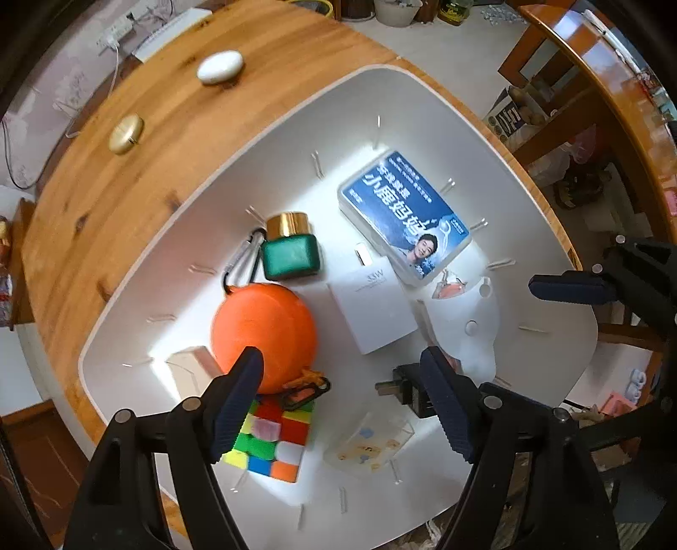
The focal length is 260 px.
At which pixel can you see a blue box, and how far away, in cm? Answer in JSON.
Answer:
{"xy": [404, 216], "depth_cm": 16.1}

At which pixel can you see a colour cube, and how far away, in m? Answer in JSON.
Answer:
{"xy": [271, 444], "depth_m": 0.139}

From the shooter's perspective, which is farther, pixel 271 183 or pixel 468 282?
pixel 468 282

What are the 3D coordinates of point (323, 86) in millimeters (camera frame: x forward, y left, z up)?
(200, 16, 192)

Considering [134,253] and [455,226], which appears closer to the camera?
[455,226]

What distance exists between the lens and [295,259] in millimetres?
159

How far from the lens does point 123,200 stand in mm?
198

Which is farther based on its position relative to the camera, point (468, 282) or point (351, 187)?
point (468, 282)

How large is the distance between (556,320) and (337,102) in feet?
0.724

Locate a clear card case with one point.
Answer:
[368,444]

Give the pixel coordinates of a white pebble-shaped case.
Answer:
[220, 66]

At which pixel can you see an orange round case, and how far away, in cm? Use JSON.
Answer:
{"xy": [265, 330], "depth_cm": 15.2}

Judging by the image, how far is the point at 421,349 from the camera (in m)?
0.193

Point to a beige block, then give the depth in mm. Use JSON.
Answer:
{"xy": [191, 372], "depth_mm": 169}

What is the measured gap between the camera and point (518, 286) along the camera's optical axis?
0.175 m

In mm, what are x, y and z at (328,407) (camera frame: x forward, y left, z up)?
(192, 9, -99)

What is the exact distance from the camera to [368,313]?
0.168m

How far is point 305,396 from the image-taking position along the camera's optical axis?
15.4 centimetres

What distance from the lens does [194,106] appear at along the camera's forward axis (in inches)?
7.86

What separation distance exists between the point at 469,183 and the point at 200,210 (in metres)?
0.166

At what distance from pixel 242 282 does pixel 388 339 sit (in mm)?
117

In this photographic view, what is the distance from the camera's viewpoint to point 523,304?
0.183 meters

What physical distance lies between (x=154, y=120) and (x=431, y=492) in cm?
44.3
